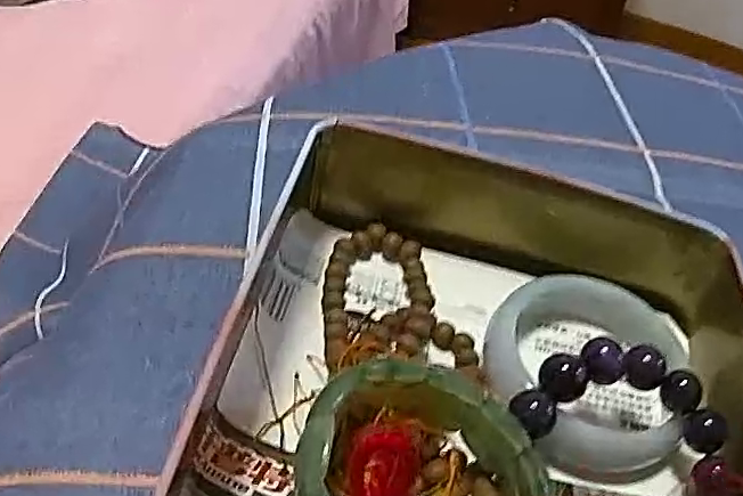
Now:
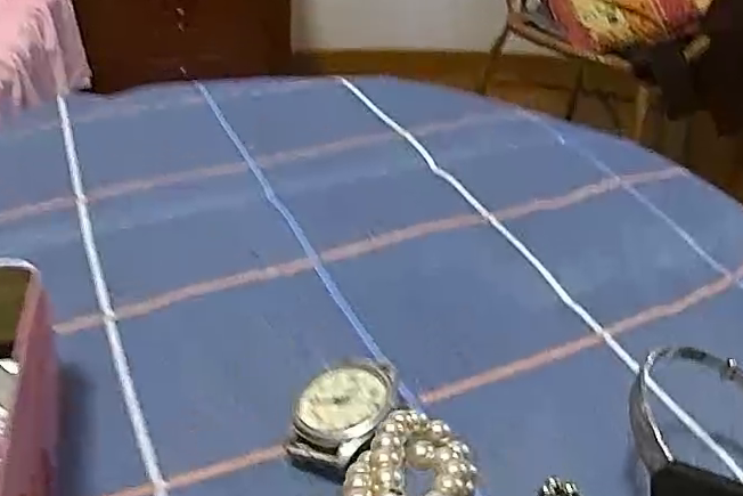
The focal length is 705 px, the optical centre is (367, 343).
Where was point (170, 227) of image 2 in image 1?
[732, 214]
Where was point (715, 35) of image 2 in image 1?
out of view
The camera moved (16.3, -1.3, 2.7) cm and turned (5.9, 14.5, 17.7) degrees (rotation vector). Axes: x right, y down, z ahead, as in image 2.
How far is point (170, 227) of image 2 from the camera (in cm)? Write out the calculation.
In image 1: (732, 214)
Lens distortion: too large to triangulate
Depth ≈ 31.2 cm
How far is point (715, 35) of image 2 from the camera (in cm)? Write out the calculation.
In image 1: out of view, so can't triangulate
Depth ≈ 110.3 cm
